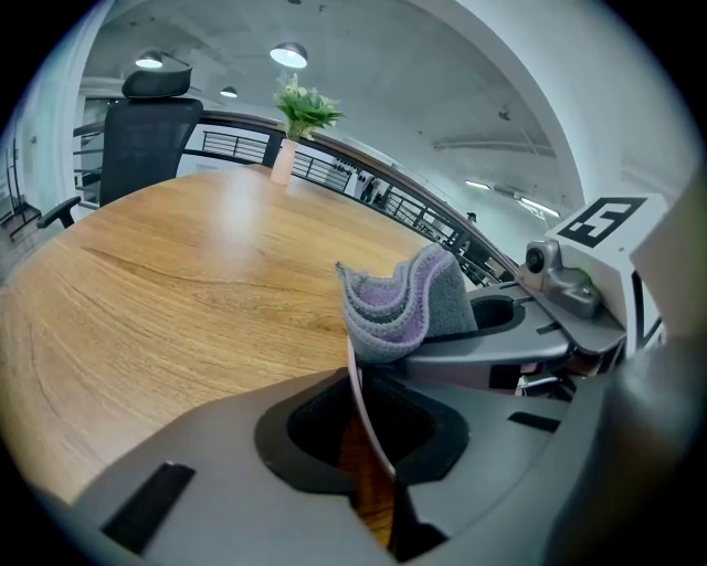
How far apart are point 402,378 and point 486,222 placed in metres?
6.55

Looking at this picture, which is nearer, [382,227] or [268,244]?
[268,244]

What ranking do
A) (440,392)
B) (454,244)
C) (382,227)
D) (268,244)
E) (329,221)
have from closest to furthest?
1. (440,392)
2. (268,244)
3. (329,221)
4. (382,227)
5. (454,244)

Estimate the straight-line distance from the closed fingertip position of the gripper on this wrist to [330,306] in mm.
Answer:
70

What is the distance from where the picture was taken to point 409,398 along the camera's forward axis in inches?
2.42

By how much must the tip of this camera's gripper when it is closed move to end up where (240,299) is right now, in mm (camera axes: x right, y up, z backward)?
(-101, 41, -13)

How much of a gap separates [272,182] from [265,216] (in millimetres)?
266

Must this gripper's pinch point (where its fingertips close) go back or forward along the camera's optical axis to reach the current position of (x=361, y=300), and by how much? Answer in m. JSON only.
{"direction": "back", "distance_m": 0.022}

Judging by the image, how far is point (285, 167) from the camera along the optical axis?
41.3 cm

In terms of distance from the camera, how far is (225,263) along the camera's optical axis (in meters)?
0.14

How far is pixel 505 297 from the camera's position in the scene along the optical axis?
0.324ft

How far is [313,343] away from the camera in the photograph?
127mm

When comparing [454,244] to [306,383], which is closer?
[306,383]

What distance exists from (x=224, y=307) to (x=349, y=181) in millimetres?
5553

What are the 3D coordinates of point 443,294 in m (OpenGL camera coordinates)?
(0.053, -0.006, -0.090)

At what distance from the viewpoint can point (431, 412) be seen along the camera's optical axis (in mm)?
48

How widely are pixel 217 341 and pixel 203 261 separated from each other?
3.49 inches

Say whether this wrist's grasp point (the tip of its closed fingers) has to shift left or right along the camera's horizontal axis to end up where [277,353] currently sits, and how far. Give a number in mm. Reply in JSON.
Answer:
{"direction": "left", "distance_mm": 61}

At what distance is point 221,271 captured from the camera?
132 millimetres

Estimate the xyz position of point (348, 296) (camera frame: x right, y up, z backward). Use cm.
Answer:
(-0.2, -0.6, -8.6)

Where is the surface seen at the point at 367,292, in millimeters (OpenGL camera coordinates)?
(8, -4, -91)

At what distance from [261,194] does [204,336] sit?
34.1 cm

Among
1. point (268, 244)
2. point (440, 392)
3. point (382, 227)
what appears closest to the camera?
point (440, 392)

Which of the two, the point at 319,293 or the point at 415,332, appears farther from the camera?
the point at 319,293

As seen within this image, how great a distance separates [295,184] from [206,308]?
1.827ft

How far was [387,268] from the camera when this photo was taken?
0.973 ft

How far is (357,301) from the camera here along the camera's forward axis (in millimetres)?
85
